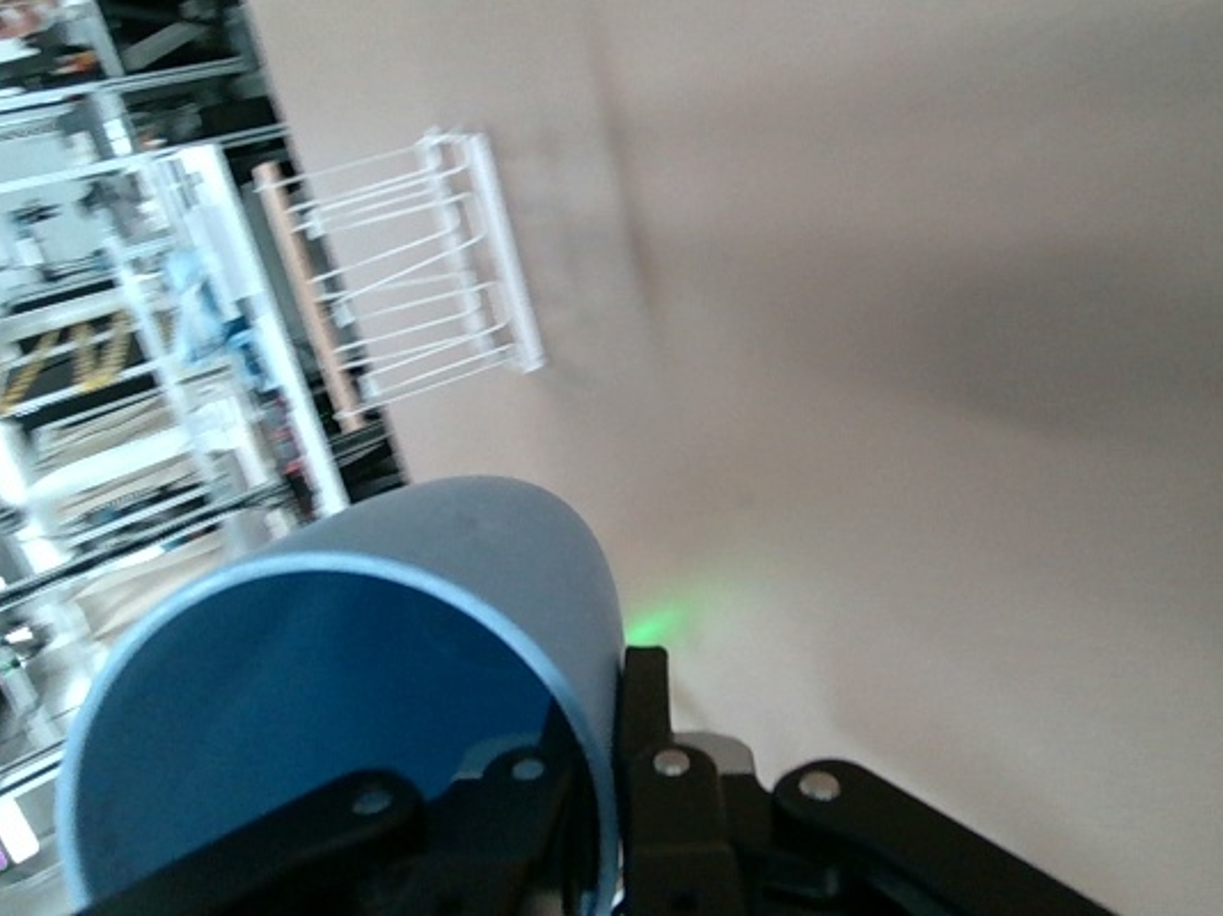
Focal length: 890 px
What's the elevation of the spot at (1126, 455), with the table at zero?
It's 0.0 centimetres up.
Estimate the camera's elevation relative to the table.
It's 31.2 centimetres up.
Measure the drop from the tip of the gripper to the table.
The drop is 26.4 centimetres.
